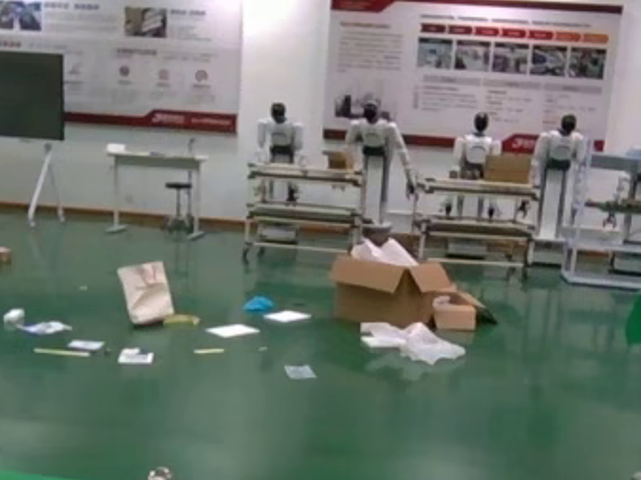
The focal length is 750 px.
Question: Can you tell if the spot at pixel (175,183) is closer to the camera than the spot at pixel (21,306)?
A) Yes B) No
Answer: B

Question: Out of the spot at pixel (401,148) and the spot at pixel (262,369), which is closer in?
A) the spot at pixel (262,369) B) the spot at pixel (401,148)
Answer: A

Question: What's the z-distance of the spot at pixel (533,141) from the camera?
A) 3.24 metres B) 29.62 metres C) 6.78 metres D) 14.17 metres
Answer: C

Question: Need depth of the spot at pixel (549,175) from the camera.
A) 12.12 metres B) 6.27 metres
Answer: B

